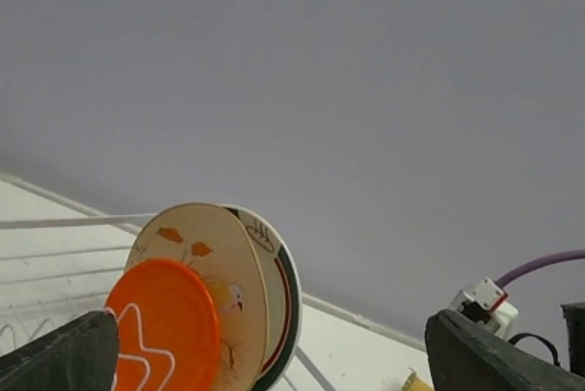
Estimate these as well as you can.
(1) What sign is the tan plate at pixel x=201, y=235's horizontal offset from centre if rightward counts as positive, positive or negative?
Solution: negative
(2) Of two statements, 'the tan plate at pixel x=201, y=235 is left of the centre' and 'the tan plate at pixel x=201, y=235 is right of the centre', which is false, the second or the first?
Solution: the second
